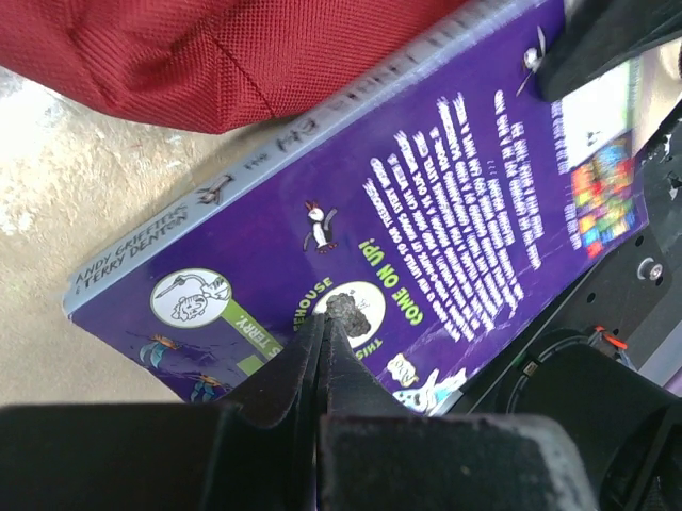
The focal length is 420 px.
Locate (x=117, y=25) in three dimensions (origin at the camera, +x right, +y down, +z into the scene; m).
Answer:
(-0.045, -0.046, 0.081)

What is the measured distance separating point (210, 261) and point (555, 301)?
180mm

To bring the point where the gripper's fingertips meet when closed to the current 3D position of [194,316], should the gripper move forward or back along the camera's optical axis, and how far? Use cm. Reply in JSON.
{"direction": "back", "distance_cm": 2.2}

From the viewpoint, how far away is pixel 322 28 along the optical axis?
0.11m

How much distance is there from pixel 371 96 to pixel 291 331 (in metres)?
0.08

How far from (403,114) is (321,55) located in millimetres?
28

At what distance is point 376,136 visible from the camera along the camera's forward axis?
119 millimetres

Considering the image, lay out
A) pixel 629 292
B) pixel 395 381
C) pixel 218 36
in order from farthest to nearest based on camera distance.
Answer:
1. pixel 629 292
2. pixel 395 381
3. pixel 218 36

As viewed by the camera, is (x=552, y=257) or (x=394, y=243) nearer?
(x=394, y=243)

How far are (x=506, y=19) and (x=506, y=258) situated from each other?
0.09 m

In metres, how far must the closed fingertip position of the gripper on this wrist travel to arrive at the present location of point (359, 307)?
0.01

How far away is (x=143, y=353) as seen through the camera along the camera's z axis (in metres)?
0.13

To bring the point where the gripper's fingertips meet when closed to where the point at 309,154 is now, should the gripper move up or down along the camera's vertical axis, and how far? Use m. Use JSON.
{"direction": "up", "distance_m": 0.053}

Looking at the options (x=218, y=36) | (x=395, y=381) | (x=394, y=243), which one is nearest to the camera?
(x=218, y=36)

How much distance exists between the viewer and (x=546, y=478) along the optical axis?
0.101ft

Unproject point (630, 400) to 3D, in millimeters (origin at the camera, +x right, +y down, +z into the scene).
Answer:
(118, 60, 172)

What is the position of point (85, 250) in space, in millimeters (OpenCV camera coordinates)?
(-81, -3, 126)

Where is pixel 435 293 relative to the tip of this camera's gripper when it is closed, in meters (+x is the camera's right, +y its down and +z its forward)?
(0.042, -0.011, 0.011)

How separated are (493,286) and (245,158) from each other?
11.1cm

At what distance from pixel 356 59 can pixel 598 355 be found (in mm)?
176

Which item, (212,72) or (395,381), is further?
(395,381)

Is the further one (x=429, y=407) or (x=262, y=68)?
(x=429, y=407)

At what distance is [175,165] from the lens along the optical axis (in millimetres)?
128

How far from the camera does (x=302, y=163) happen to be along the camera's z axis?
115 millimetres

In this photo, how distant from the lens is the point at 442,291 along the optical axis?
6.32 inches

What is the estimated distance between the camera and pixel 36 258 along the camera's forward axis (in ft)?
0.40

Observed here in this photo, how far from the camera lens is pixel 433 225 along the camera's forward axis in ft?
0.47
